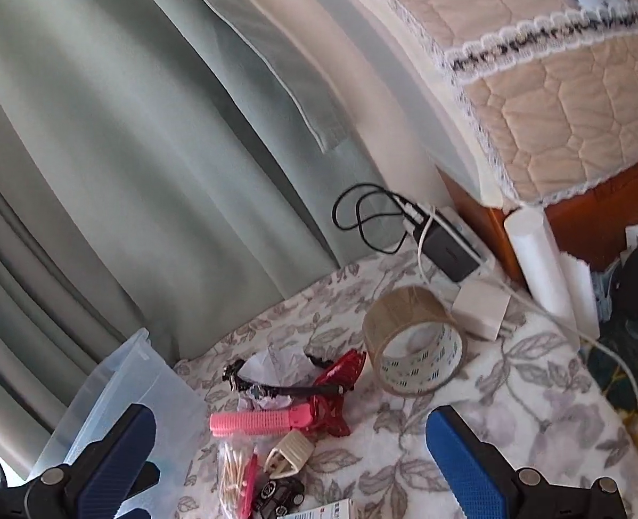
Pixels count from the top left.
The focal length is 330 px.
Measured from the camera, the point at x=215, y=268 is fifty-four centimetres away.
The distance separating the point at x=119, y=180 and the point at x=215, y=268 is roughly twenty-three centimetres.
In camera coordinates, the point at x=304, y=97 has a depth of thirty-seven centimetres.
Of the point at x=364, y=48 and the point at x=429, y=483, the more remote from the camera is the point at x=364, y=48.
